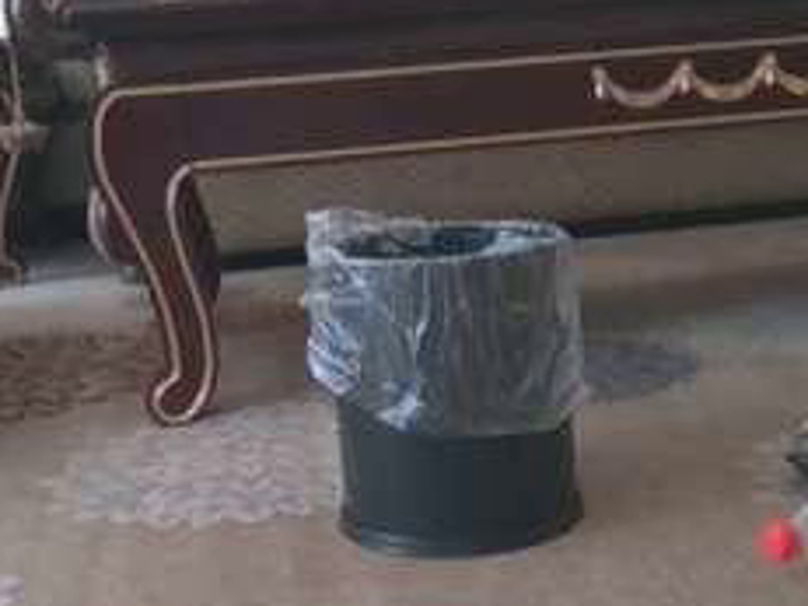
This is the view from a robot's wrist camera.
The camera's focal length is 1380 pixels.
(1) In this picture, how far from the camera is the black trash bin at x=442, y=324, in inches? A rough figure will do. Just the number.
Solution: 45
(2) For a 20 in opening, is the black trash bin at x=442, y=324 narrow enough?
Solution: yep
